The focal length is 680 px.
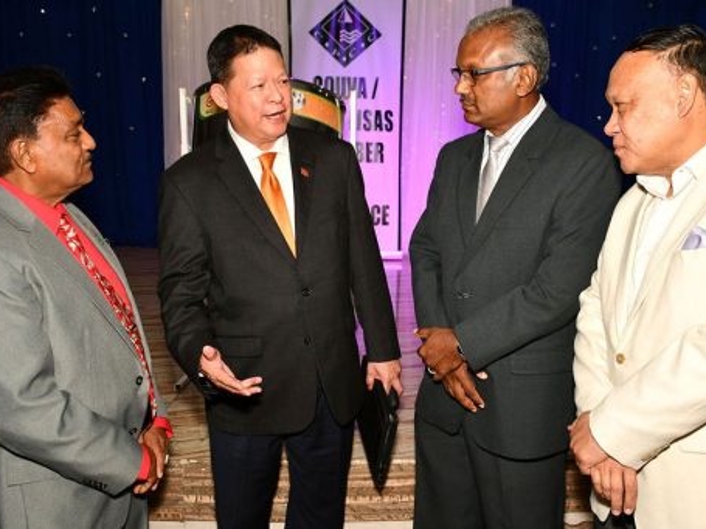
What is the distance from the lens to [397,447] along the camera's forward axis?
2.83 metres

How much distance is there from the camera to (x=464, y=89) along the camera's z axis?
186 cm

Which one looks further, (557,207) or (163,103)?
(163,103)

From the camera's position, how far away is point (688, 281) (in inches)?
49.2

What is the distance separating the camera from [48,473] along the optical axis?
4.88 feet

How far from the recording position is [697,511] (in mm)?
1271

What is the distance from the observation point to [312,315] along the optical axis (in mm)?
1870

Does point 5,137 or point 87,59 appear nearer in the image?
point 5,137

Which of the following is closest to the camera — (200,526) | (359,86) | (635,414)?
(635,414)

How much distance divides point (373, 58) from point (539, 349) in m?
5.86

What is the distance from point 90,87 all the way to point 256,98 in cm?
659

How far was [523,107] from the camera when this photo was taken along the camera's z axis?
184 centimetres

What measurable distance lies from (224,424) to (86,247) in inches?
23.5

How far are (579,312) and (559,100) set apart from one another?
651 cm

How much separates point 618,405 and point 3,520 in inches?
49.6

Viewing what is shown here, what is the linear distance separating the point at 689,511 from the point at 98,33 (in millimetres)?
7734

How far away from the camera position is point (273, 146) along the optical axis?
76.0 inches

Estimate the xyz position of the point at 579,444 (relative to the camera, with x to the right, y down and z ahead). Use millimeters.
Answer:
(463, 368, 1372)

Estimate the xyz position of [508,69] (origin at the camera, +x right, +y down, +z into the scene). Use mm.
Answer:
(413, -520, 1795)

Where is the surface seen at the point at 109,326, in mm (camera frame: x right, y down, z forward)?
(-539, 138, 1553)

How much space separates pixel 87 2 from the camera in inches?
296

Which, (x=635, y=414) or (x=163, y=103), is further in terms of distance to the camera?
(x=163, y=103)

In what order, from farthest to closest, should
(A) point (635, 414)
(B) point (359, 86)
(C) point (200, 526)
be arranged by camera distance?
1. (B) point (359, 86)
2. (C) point (200, 526)
3. (A) point (635, 414)
